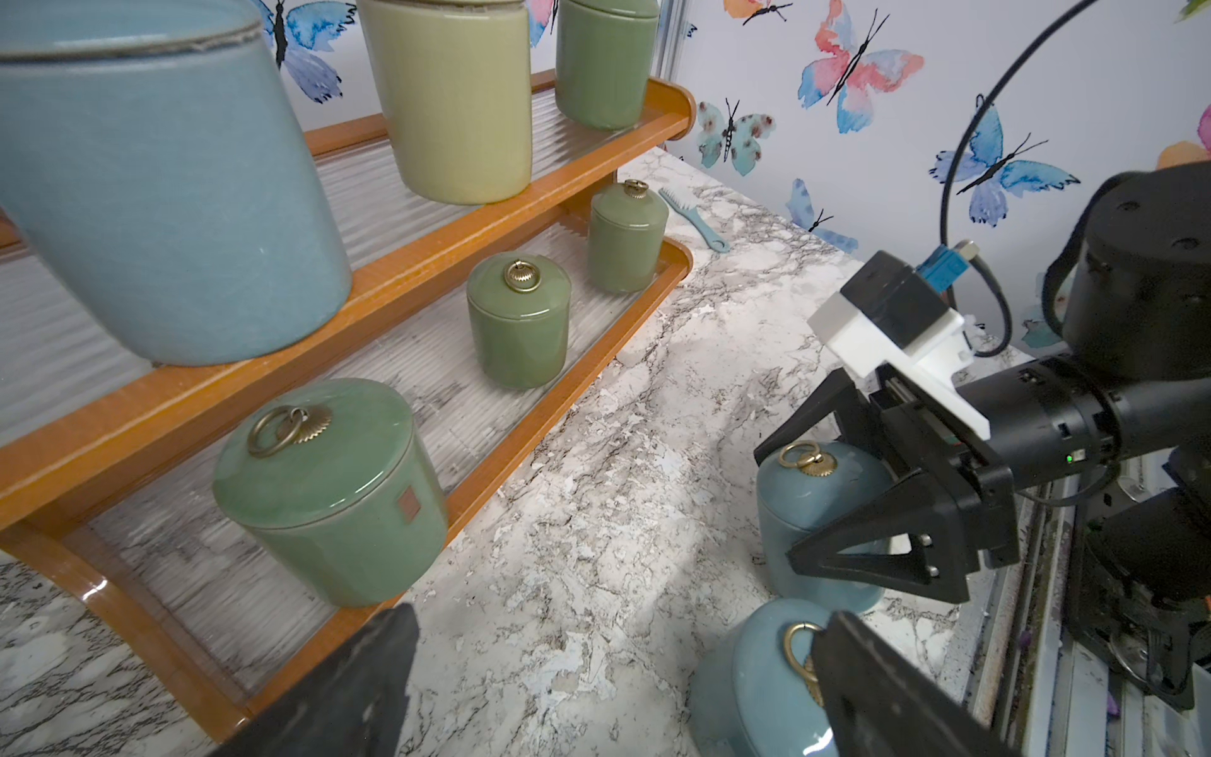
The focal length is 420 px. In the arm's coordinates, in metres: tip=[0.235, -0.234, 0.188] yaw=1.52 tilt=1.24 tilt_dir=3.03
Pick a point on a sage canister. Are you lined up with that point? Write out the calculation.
Sage canister: at (325, 479)
Going straight down, the gripper lands at: (559, 738)
Offset right in the picture ≈ -0.108 m
Offset up in the picture ≈ 0.066 m
Picture right, in the arm's axes = (cos(yaw), sin(yaw)) = (cos(1.52), sin(1.52)) = (0.051, 0.999)
Picture up, in the arm's axes = (-sin(yaw), cos(yaw)) = (-0.999, 0.051)
Move = offset right · picture right + offset up · picture up = -0.108 · (0.051, 0.999) + 0.066 · (-0.999, 0.051) = (-0.071, -0.105) m
Target = tip + move = (0.235, -0.234) + (-0.071, -0.105) = (0.164, -0.339) m
Distance to move = √((-0.071)² + (-0.105)²) = 0.127 m
Lined up (within 0.02 m)? 0.127 ≥ 0.02, so no
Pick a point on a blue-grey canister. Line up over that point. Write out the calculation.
Blue-grey canister: at (161, 193)
Going straight down, the gripper lands at: (559, 738)
Offset right in the picture ≈ -0.123 m
Offset up in the picture ≈ 0.080 m
Picture right, in the arm's axes = (cos(yaw), sin(yaw)) = (cos(1.52), sin(1.52)) = (0.051, 0.999)
Picture up, in the arm's axes = (-sin(yaw), cos(yaw)) = (-0.999, 0.051)
Move = offset right · picture right + offset up · picture up = -0.123 · (0.051, 0.999) + 0.080 · (-0.999, 0.051) = (-0.086, -0.119) m
Target = tip + move = (0.235, -0.234) + (-0.086, -0.119) = (0.149, -0.353) m
Distance to move = √((-0.086)² + (-0.119)²) = 0.147 m
Lined up to begin with (within 0.02 m)? 0.147 ≥ 0.02, so no
